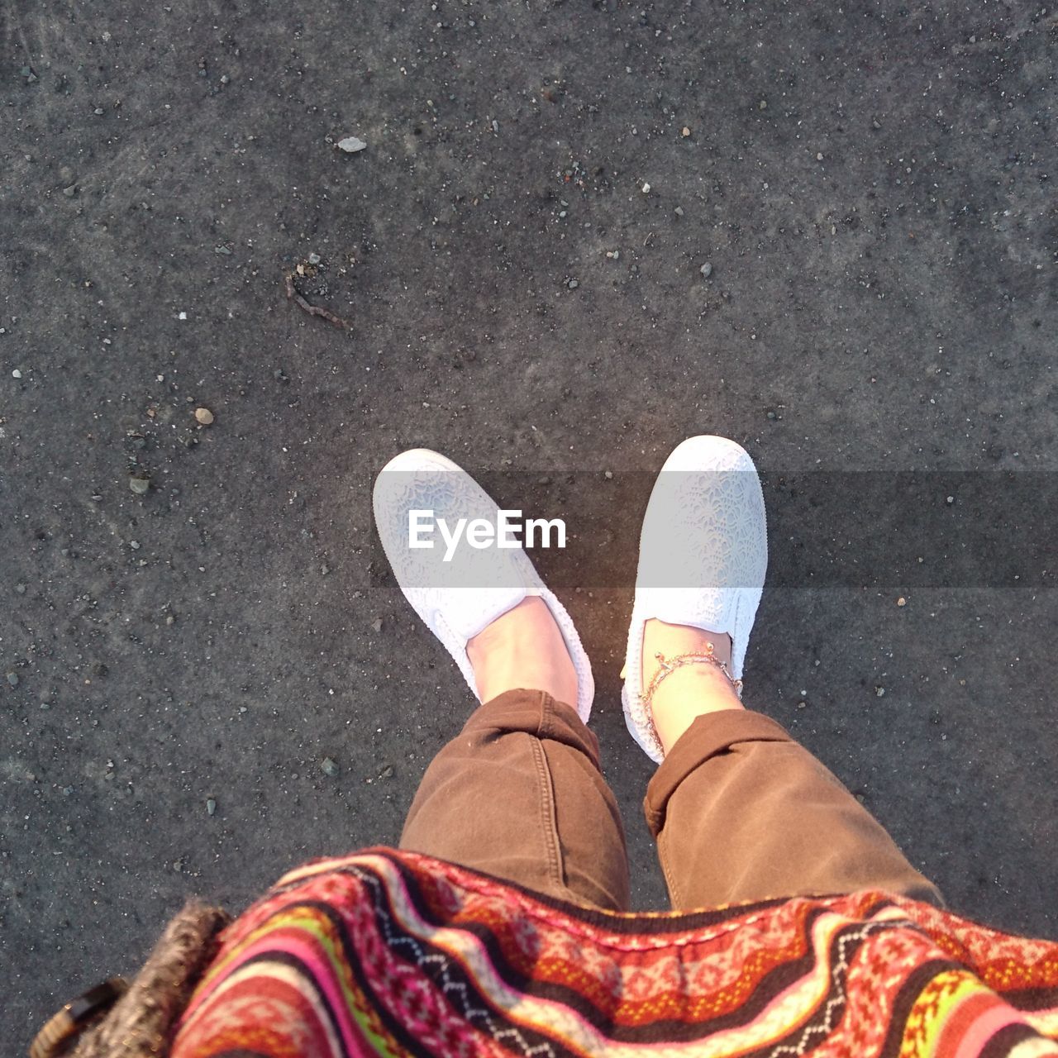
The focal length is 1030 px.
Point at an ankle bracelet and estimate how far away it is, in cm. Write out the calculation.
Pixel: (679, 664)
Edges: (639, 695), (724, 661)
Size in pixels = √((724 − 639)² + (695 − 661)²) = 92 px
Physical size ≈ 7.0 cm
Distance = focal length × physical size / size in pixels = 1030 × 7.0 / 92 = 78.4 cm
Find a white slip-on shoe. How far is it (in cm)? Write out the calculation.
Pixel: (698, 559)
Edges: (646, 754), (726, 439)
Size in pixels = √((726 − 646)² + (754 − 439)²) = 325 px
Physical size ≈ 25.5 cm
Distance = focal length × physical size / size in pixels = 1030 × 25.5 / 325 = 80.8 cm
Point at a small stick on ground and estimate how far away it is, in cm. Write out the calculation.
Pixel: (313, 307)
Edges: (287, 286), (350, 329)
Size in pixels = √((350 − 287)² + (329 − 286)²) = 76 px
Physical size ≈ 6.0 cm
Distance = focal length × physical size / size in pixels = 1030 × 6.0 / 76 = 81.3 cm
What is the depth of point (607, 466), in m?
0.81
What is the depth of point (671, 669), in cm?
78.9
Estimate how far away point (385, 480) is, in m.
0.80
